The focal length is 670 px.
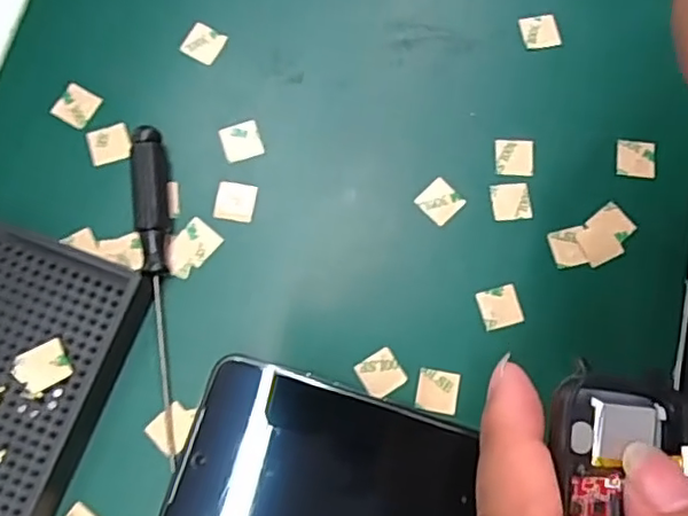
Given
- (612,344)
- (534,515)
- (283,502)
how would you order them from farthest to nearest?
(612,344) → (283,502) → (534,515)

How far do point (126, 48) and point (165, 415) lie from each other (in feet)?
0.512

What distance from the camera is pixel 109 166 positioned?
27.2 centimetres

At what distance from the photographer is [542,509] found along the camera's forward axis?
5.45 inches

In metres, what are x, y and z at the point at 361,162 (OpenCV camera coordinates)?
(0.007, -0.040, 0.276)

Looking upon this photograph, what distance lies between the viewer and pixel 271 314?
26.1 cm

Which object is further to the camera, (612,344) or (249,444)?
(612,344)

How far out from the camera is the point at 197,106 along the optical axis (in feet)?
0.916

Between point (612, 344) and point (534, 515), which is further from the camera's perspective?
point (612, 344)

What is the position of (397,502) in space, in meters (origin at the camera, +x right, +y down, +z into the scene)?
(0.019, 0.086, 0.233)

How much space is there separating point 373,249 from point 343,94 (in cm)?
6.9

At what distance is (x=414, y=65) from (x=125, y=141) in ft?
0.413

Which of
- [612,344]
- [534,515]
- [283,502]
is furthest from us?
[612,344]

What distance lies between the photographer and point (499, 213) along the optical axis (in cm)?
27.2

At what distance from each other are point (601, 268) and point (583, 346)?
33 millimetres

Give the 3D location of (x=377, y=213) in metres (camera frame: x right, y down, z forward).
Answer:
(0.014, -0.018, 0.271)

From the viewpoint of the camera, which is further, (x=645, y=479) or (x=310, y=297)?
(x=310, y=297)

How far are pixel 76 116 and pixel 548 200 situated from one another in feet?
0.652

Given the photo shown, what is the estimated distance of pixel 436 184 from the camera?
0.900ft

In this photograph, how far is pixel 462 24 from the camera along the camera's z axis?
0.960 feet

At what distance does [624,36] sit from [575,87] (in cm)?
3.5

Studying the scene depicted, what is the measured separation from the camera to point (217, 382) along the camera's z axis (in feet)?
0.788

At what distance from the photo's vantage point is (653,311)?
0.263 metres
